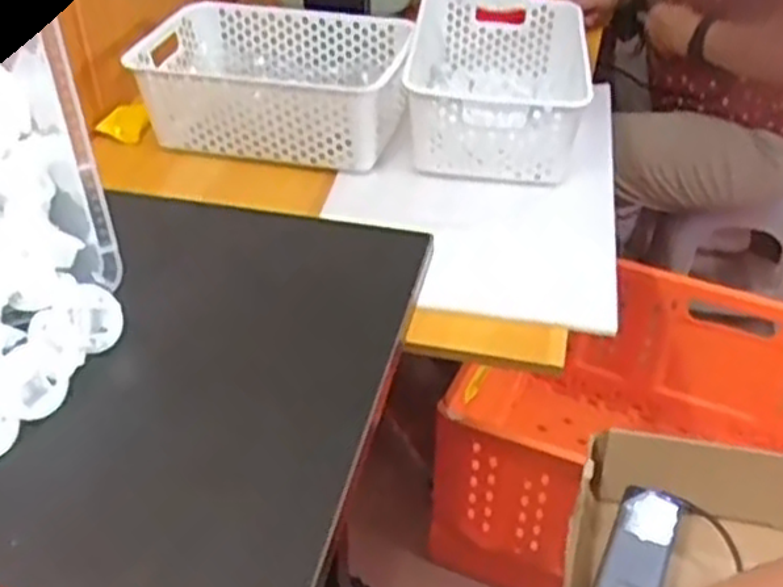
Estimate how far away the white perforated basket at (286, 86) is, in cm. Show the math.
Opposite edges: (120, 62), (403, 88)
True span: about 35.2 cm
Span in pixels = sqrt((403 - 120)^2 + (88 - 62)^2) = 284 px
Focal length: about 880 px
Distance from the camera = focal length * true span / span in pixels = 880 * 35.2 / 284 = 109.1 cm
